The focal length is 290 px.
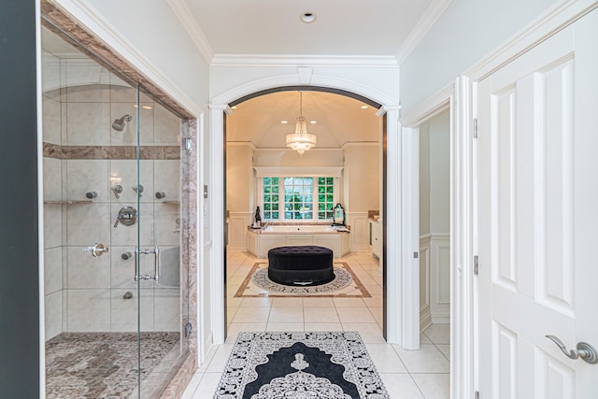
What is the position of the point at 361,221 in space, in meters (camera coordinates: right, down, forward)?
(1.57, 0.57, 7.24)

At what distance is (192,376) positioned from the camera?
2.32 m

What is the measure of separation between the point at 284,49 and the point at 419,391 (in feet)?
10.0

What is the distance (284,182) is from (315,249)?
3.11 m

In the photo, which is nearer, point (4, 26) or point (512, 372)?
point (4, 26)

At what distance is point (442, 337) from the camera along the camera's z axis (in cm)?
299

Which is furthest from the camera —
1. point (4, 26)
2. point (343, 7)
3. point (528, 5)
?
point (343, 7)

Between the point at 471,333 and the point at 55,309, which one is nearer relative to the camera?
the point at 471,333

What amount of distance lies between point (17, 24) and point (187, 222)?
187 centimetres

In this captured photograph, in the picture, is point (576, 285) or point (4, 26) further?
point (576, 285)

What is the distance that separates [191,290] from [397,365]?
6.19 ft

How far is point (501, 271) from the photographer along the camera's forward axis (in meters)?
1.44

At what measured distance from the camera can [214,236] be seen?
2787mm

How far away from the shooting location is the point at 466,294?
5.57 feet

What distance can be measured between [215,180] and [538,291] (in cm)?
247

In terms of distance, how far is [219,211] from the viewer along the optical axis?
281 centimetres

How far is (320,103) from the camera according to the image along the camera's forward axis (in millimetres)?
5883

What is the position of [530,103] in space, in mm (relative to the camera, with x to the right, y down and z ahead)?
(983, -409, 1217)

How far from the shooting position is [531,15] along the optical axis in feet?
3.98

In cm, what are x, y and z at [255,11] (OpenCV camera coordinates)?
(-32, -137, 209)

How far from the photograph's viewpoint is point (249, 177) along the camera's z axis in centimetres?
722

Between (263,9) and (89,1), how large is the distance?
1246 millimetres

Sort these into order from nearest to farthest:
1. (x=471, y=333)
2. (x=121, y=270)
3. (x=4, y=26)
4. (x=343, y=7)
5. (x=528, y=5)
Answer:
(x=4, y=26) < (x=528, y=5) < (x=471, y=333) < (x=343, y=7) < (x=121, y=270)
